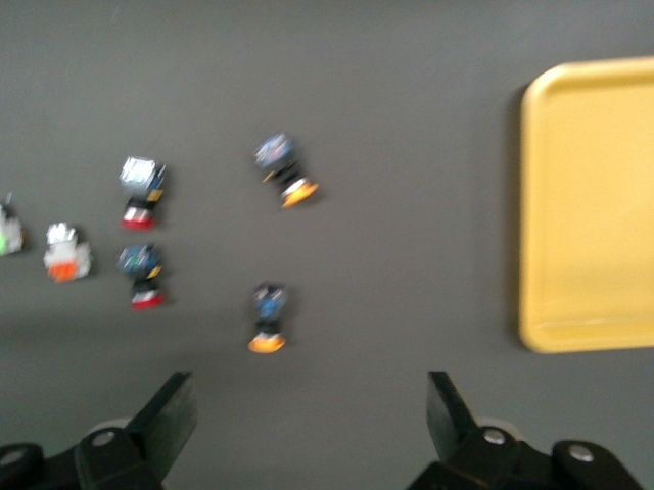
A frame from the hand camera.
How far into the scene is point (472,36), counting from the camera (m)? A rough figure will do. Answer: Roughly 0.44 m.
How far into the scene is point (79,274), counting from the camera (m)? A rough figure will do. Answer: Roughly 0.49 m.
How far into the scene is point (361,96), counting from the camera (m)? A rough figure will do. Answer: Roughly 0.46 m.
